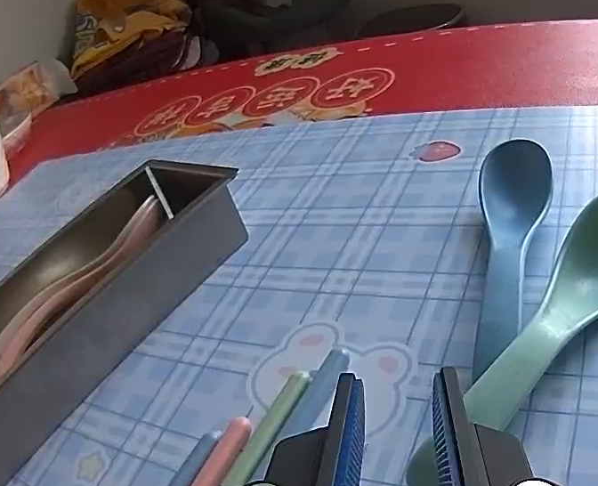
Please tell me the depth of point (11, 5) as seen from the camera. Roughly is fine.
95 centimeters.
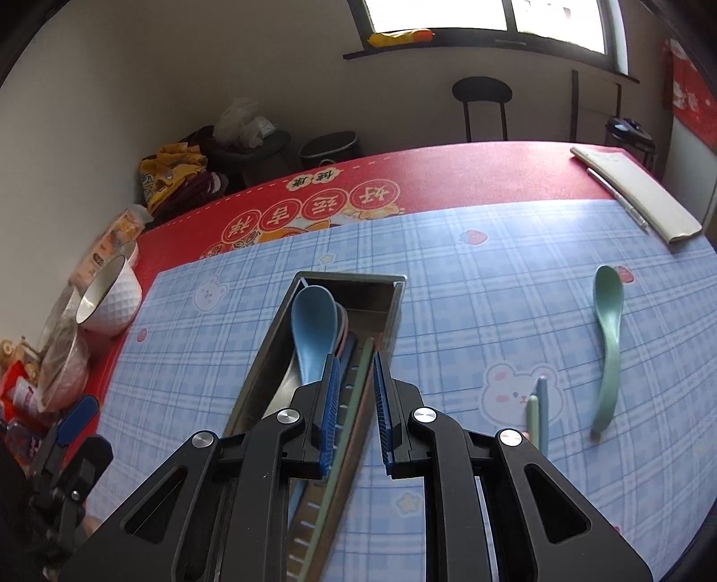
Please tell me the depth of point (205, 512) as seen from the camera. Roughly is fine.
5 centimeters.
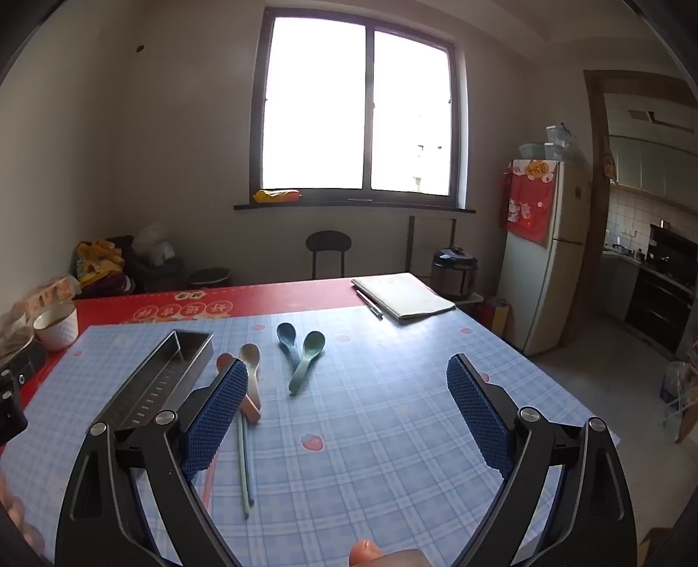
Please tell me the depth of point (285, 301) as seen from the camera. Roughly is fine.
68 centimeters.
